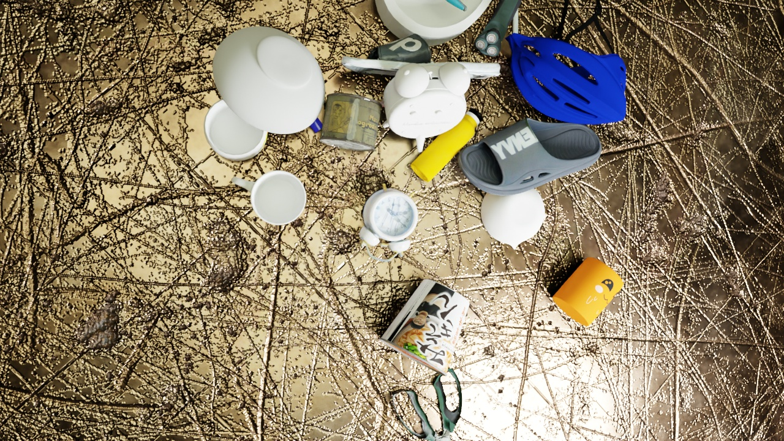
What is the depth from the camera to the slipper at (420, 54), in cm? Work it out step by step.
Edge pixels: (340, 61), (500, 66)
Actual size across the line of sight ≈ 25.6 cm
Size in the image = sqrt((500 - 340)^2 + (66 - 61)^2) = 160 px
Focal length ≈ 560 px
Depth = focal length * actual size / size in the image = 560 * 25.6 / 160 = 89.6 cm
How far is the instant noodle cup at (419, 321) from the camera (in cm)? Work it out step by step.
Edge pixels: (448, 287), (411, 358)
Actual size across the line of sight ≈ 13.2 cm
Size in the image = sqrt((448 - 411)^2 + (358 - 287)^2) = 80 px
Depth = focal length * actual size / size in the image = 560 * 13.2 / 80 = 92.4 cm
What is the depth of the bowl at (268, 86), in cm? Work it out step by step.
Edge pixels: (213, 80), (324, 80)
Actual size across the line of sight ≈ 16.5 cm
Size in the image = 324 - 213 = 111 px
Depth = focal length * actual size / size in the image = 560 * 16.5 / 111 = 83.2 cm
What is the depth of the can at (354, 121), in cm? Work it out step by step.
Edge pixels: (324, 113), (380, 123)
Actual size across the line of sight ≈ 9.0 cm
Size in the image = sqrt((380 - 324)^2 + (123 - 113)^2) = 57 px
Depth = focal length * actual size / size in the image = 560 * 9.0 / 57 = 88.4 cm
